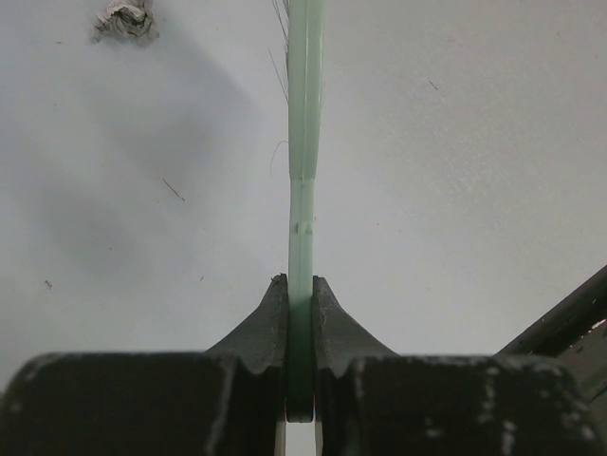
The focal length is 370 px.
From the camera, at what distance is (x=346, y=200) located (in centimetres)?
32.4

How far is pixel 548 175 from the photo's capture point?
330mm

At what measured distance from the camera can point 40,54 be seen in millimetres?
293

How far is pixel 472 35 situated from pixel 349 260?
0.22 metres

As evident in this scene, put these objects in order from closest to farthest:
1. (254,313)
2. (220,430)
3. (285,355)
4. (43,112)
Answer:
(220,430) < (285,355) < (254,313) < (43,112)

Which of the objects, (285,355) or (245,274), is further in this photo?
(245,274)

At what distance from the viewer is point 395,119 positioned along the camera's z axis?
31.6 cm

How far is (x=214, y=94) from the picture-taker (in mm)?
305

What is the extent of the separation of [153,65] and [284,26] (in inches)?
4.39

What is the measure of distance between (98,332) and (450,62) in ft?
1.28

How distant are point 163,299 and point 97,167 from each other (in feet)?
0.41

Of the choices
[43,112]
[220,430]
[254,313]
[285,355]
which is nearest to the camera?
[220,430]

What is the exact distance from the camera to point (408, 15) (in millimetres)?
303

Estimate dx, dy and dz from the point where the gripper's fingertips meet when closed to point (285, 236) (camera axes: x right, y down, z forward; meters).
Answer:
(-0.018, -0.014, 0.177)

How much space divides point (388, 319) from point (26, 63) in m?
0.38

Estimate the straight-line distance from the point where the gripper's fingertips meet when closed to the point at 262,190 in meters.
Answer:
0.18

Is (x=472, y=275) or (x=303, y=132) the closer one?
(x=303, y=132)

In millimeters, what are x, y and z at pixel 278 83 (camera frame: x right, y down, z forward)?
(-24, -124, 306)

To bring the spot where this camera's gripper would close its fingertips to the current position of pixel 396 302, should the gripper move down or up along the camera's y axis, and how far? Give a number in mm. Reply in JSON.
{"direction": "down", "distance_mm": 48}

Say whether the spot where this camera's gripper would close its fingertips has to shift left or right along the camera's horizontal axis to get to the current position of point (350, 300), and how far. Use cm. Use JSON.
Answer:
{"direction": "right", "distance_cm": 4.2}

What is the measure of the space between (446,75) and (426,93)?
2.3 centimetres

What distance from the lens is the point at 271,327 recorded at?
0.09 m

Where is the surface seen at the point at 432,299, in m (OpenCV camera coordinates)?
(0.116, 0.063, 0.342)

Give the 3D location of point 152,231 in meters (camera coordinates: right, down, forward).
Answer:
(-0.135, 0.000, 0.320)

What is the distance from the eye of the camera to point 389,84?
0.31m

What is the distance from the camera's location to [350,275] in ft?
1.10

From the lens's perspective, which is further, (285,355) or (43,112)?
(43,112)
